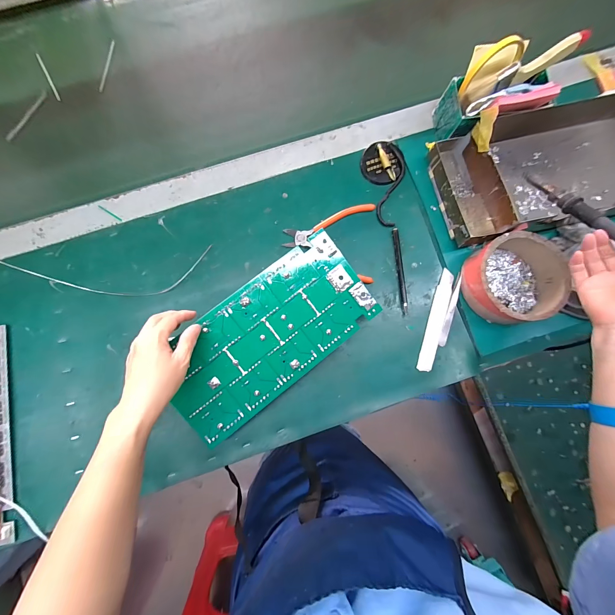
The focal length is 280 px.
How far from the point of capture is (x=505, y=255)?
0.427 m

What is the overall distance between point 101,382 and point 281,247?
330 mm

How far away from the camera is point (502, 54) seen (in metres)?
0.381

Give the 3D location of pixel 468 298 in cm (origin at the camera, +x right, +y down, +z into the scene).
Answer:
(23.9, -1.3, 41.2)

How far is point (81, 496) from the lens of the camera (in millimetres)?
235

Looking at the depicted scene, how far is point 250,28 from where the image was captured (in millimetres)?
491

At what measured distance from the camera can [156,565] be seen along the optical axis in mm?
1046

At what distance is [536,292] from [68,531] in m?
0.607

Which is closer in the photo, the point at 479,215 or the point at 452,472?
the point at 479,215

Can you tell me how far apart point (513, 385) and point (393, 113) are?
3.087ft

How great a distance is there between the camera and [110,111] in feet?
1.556

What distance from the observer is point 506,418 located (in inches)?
37.62

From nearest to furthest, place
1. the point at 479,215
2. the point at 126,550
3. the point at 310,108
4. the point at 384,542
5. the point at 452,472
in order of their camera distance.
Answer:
the point at 384,542
the point at 126,550
the point at 479,215
the point at 310,108
the point at 452,472

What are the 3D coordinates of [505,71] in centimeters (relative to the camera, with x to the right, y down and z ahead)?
(26.5, -31.5, 37.0)

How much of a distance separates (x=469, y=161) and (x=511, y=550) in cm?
128.2

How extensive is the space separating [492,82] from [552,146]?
172mm

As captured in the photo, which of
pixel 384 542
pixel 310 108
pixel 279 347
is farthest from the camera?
pixel 310 108

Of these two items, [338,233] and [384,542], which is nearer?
[384,542]

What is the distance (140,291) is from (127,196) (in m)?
0.156

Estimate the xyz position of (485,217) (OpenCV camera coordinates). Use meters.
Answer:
(0.260, -0.132, 0.405)

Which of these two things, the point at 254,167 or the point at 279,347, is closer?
the point at 279,347

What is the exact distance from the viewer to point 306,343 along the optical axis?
1.211 feet

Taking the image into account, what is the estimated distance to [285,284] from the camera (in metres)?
0.366
